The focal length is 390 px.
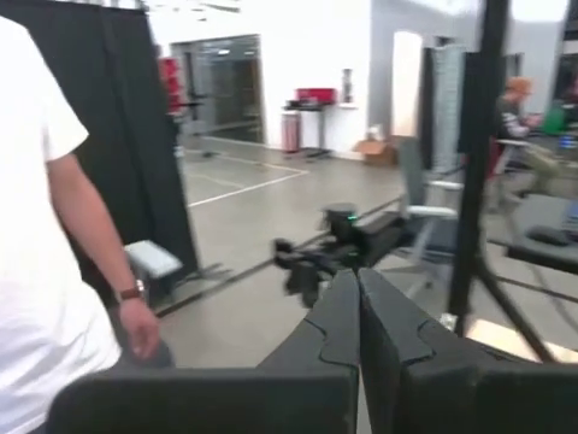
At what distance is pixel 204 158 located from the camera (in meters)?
6.55

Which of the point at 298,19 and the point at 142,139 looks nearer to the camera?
the point at 142,139

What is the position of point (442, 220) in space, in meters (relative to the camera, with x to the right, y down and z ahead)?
(0.912, 0.018, 2.247)

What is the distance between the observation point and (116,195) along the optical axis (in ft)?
7.18

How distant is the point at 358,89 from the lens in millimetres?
5870

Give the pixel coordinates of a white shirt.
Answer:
[10, 241]

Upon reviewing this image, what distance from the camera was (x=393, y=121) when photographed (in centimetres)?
627.3

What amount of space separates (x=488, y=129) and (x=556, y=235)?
2.396ft

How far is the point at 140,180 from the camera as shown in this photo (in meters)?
2.32

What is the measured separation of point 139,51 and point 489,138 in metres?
2.13

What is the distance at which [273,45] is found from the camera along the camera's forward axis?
6.48 metres

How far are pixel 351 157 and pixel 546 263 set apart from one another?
214.50 inches

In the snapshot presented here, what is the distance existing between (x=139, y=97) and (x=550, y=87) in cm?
532.2

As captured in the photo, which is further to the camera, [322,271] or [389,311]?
[322,271]

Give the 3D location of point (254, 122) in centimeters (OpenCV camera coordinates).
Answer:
(-58.3, -165.7, 693.9)

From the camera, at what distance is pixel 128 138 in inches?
87.41

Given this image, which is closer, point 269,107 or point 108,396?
point 108,396

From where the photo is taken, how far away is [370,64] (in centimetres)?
565.0
